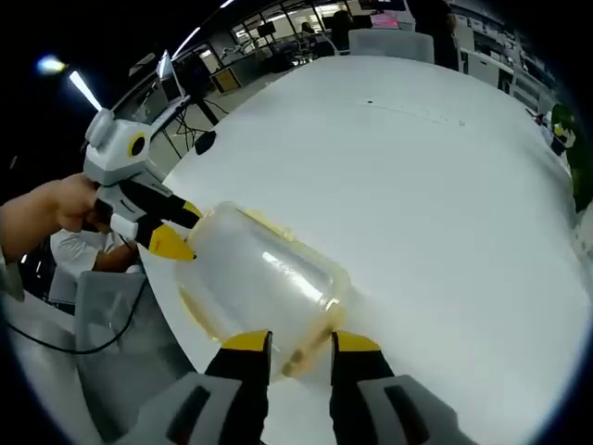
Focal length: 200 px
camera depth of the point at [303, 391] - 0.156 m
distance from camera to the point at [385, 194] - 0.228 m
depth of the point at [379, 275] - 0.189 m
the point at [227, 193] depth from viewpoint - 0.334 m
the point at [282, 155] observed depth - 0.331 m
depth of the point at [229, 125] - 0.504 m
the point at [145, 185] depth from viewpoint - 0.182 m
line length the point at [379, 275] to the point at [282, 155] - 0.261 m
